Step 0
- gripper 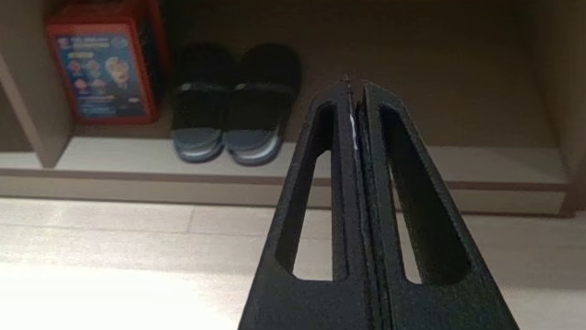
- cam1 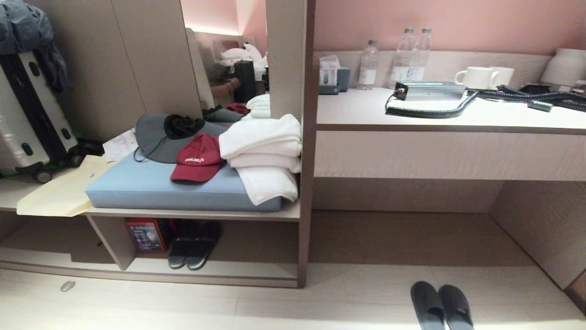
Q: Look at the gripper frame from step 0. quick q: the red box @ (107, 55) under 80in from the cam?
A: Yes
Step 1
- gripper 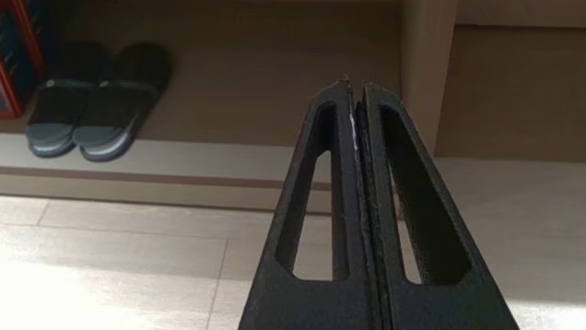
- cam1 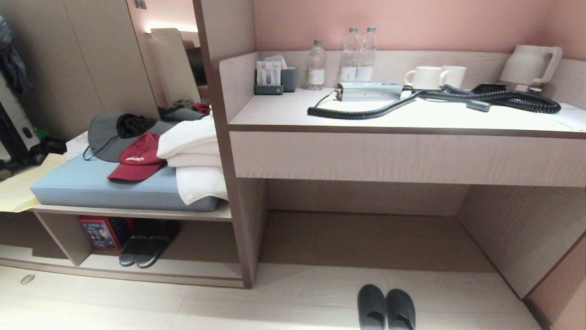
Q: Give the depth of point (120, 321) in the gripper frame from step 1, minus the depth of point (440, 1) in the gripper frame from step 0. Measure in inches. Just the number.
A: -13.9
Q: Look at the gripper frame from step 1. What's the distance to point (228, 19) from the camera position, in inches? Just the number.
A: 47.4
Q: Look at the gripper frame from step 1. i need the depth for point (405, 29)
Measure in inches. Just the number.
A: 34.9
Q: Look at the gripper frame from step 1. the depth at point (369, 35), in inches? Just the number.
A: 45.1
